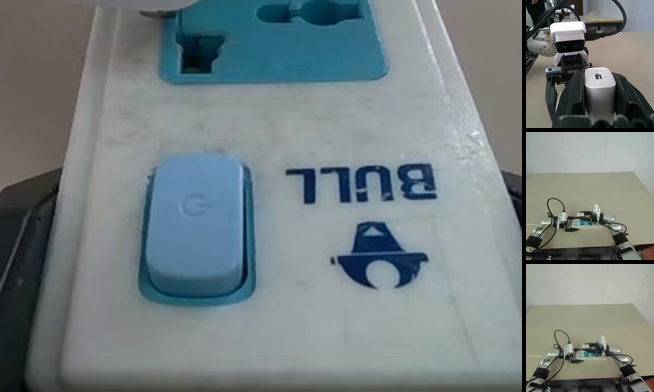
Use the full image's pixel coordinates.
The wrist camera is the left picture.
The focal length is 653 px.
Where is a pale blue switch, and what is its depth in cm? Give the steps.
Pixel: (199, 228)
Endpoints: (146, 225), (243, 225)
Span in pixels = 243 − 146 = 97 px
True span ≈ 1.1 cm
Distance = focal length × true span / span in pixels = 653 × 1.1 / 97 = 7.4 cm
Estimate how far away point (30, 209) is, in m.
0.079
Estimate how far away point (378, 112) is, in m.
0.087
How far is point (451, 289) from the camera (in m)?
0.070
